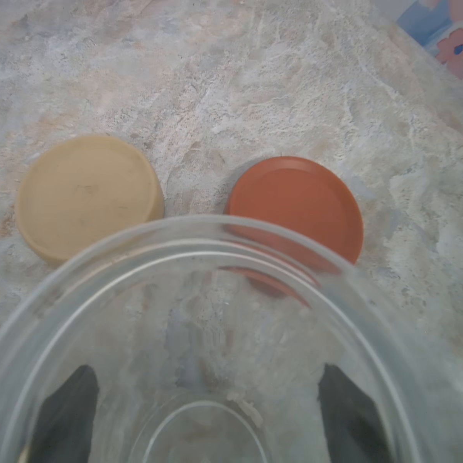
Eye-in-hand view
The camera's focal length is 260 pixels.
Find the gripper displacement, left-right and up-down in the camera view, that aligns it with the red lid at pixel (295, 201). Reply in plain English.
51mm to the right and 30mm up to line up with the red lid at pixel (295, 201).

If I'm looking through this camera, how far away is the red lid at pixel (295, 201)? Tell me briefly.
Depth: 166mm.

